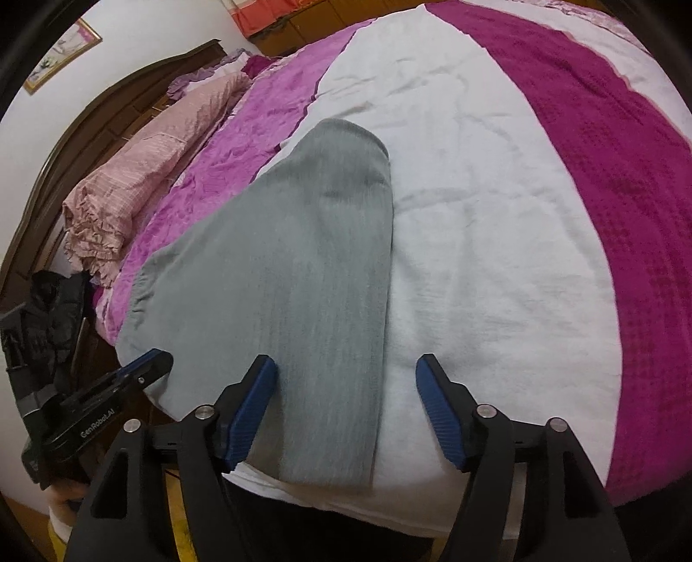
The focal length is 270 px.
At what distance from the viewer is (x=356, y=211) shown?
0.143m

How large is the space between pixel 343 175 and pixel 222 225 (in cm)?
10.9

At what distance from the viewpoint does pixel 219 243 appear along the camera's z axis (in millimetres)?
188

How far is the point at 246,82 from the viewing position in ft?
2.479

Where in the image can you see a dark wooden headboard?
(100, 121)

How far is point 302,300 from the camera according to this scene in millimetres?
130

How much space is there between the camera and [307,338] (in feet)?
0.398

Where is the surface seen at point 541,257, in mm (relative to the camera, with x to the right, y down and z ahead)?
(86, -15, 94)

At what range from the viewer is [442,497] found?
76 millimetres

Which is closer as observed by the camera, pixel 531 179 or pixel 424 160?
pixel 531 179

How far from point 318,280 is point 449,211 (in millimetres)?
76

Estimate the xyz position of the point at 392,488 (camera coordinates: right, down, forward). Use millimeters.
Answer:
(19, 82, 86)

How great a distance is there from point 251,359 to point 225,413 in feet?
0.198

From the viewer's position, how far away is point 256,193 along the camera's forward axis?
18.4 cm

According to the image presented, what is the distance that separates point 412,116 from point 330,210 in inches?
5.31

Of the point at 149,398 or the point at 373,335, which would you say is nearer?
the point at 373,335

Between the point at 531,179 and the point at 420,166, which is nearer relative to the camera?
the point at 531,179

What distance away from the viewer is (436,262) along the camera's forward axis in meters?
0.119
